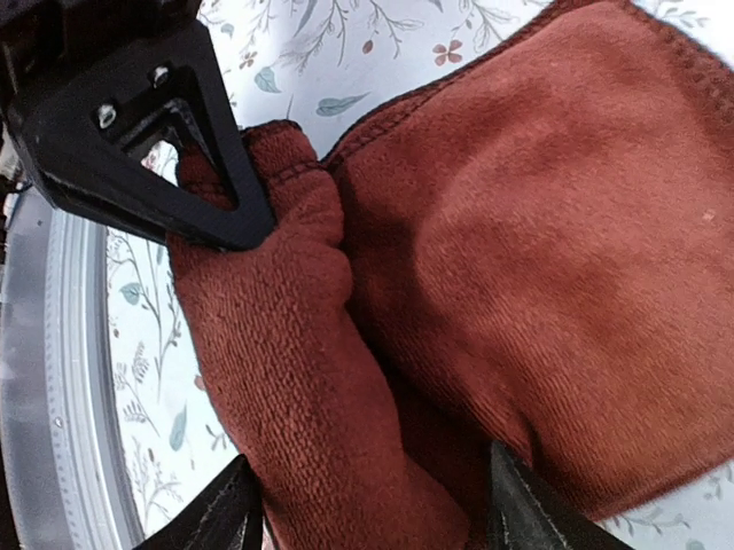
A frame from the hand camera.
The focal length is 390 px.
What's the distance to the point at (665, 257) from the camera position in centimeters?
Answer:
8.4
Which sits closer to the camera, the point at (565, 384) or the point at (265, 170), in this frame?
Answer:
point at (565, 384)
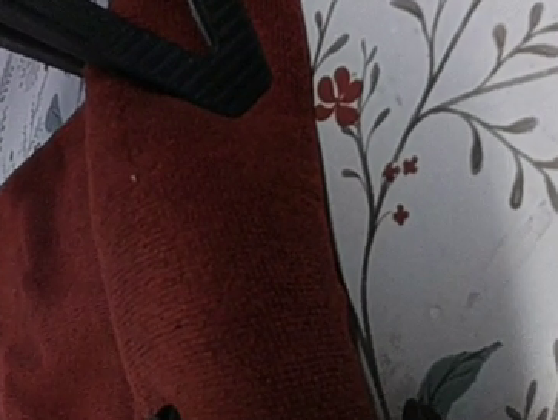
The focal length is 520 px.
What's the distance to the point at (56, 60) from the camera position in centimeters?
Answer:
12.7
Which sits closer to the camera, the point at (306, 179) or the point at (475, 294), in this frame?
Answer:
point at (475, 294)
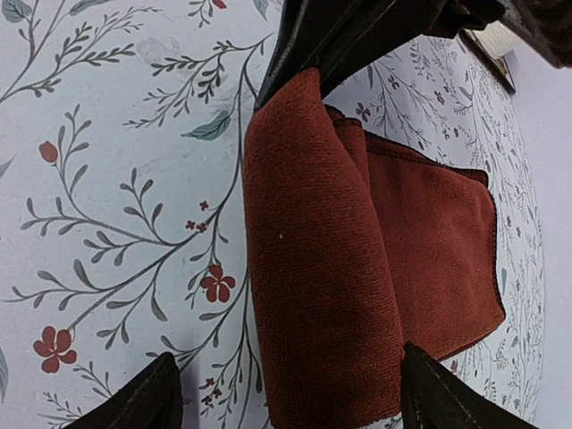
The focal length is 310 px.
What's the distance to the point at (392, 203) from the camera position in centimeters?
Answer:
18.2
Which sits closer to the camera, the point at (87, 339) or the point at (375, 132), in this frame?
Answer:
point at (87, 339)
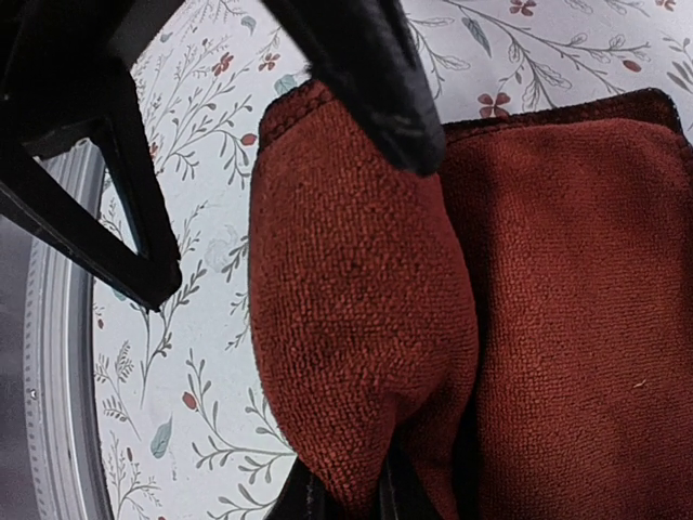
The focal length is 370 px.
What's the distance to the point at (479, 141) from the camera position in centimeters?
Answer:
10.1
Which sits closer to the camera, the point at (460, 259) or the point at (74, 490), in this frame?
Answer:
point at (460, 259)
